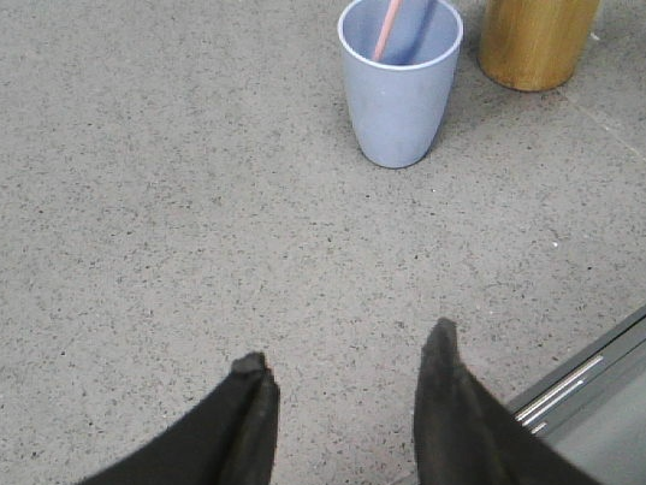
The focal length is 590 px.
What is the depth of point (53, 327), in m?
0.383
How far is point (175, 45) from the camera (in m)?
0.530
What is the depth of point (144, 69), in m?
0.514
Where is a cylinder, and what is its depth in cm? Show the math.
Location: (533, 39)
Opposite edges: (480, 45), (582, 45)
Span in the image = 582 - 480 = 102 px
Real span ≈ 7.8 cm
Depth = focal length · real span / span in the image = 590 · 7.8 / 102 = 45.1 cm
